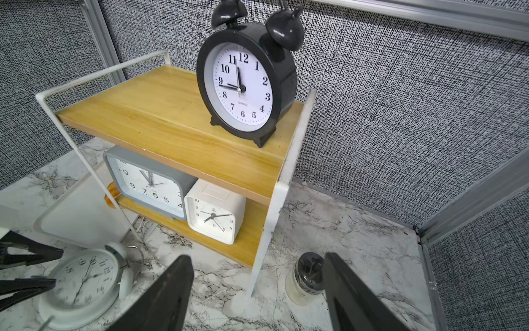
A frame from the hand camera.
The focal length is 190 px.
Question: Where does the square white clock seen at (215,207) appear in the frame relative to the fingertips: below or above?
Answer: above

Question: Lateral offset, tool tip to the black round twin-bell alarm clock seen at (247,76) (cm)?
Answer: left: 1.2 centimetres

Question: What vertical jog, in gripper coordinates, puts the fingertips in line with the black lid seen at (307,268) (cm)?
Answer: down: 23.5 centimetres

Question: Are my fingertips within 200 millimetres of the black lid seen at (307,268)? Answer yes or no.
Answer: no

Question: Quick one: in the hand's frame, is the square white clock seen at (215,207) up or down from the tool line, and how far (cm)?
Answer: down: 9.7 centimetres

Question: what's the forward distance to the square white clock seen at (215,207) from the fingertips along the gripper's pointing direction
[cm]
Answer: 15.9 centimetres

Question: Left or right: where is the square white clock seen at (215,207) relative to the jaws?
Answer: left

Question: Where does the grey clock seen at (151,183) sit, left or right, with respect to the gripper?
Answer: left

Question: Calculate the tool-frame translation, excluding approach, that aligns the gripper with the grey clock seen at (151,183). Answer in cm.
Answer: left: 17.8 centimetres / down: 8.1 centimetres

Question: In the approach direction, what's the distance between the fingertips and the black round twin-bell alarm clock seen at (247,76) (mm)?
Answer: 132 millimetres

